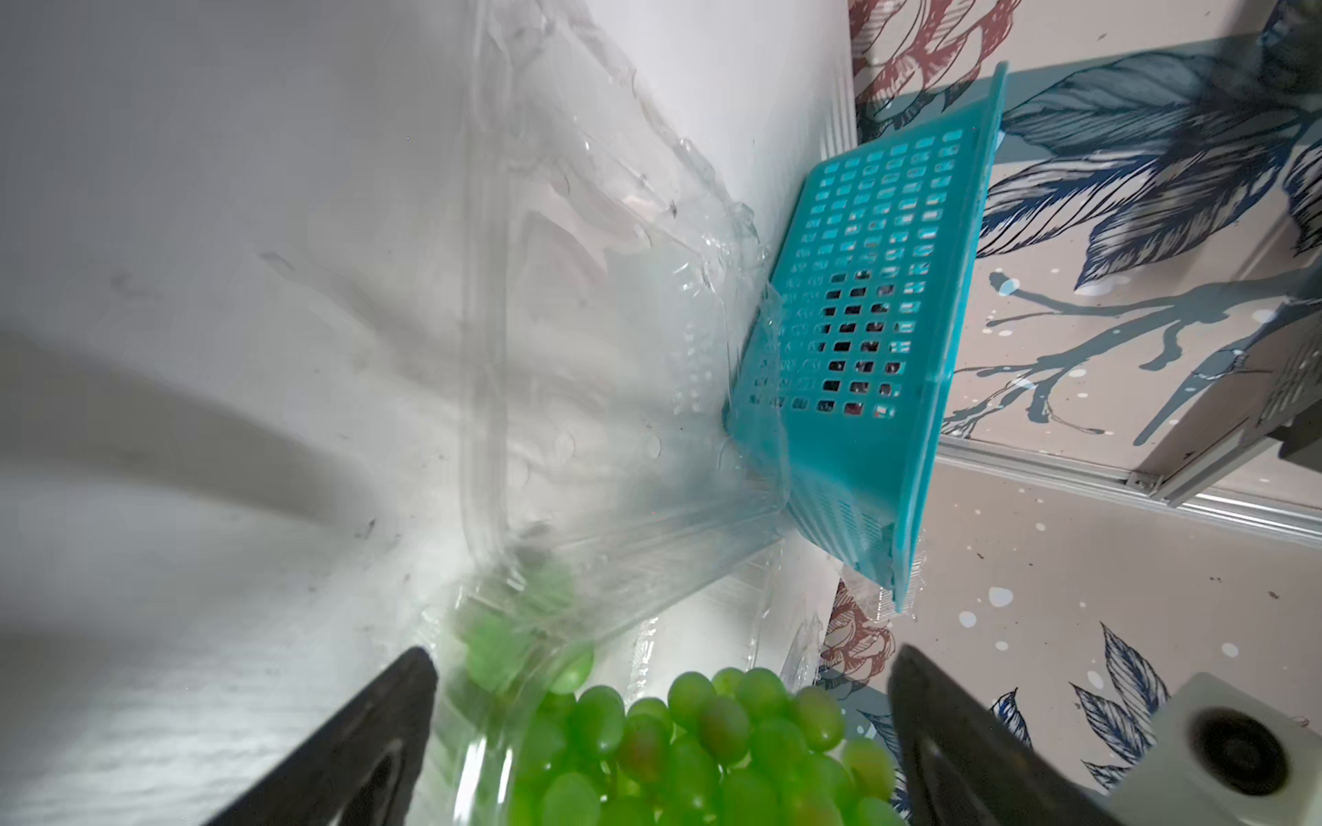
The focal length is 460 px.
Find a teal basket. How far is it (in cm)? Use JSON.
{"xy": [874, 265], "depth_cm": 25.0}
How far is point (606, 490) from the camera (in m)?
0.189
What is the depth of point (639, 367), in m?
0.194
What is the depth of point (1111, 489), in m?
0.744
